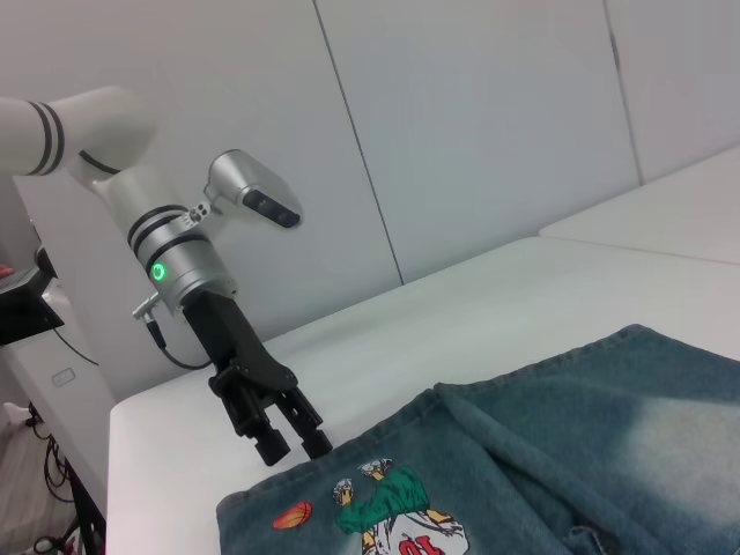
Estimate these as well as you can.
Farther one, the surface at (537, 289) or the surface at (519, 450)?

The surface at (537, 289)

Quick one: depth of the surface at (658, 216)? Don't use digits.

Eighty-seven centimetres

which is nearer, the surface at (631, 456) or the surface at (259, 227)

The surface at (631, 456)

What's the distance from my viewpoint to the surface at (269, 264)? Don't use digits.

Ninety centimetres

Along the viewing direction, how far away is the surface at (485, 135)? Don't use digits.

Ninety-four centimetres

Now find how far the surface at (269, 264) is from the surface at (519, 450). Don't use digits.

Fifty-three centimetres

